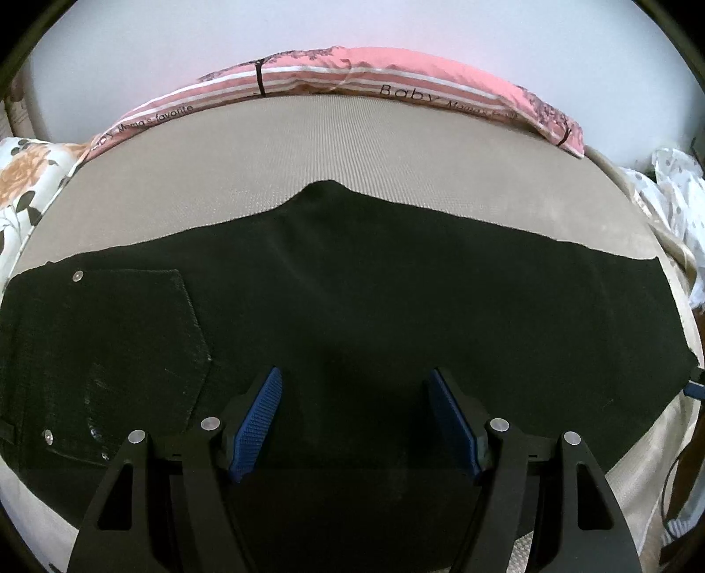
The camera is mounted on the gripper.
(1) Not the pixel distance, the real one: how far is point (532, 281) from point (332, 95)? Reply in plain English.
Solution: I get 15.3 inches.
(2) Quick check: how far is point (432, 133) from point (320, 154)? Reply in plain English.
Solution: approx 6.2 inches
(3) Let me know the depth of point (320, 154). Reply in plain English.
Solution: Approximately 9.1 inches.
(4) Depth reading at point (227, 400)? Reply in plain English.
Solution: The camera is 3.8 inches from point (227, 400).
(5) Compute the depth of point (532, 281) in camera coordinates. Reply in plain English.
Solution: 5.8 inches from the camera.
